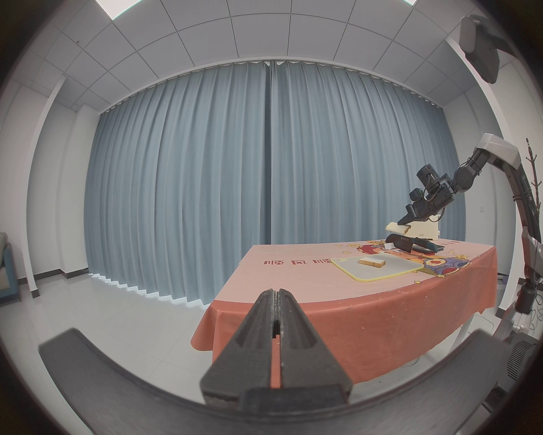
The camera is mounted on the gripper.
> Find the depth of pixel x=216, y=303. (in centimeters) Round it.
23 centimeters
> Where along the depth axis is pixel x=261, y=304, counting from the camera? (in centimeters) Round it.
8 centimeters
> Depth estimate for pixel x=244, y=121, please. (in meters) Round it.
1.28 meters
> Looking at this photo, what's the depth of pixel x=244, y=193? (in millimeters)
1280 millimeters
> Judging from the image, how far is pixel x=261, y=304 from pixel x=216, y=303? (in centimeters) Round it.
20 centimeters
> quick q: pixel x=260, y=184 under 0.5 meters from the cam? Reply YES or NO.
NO
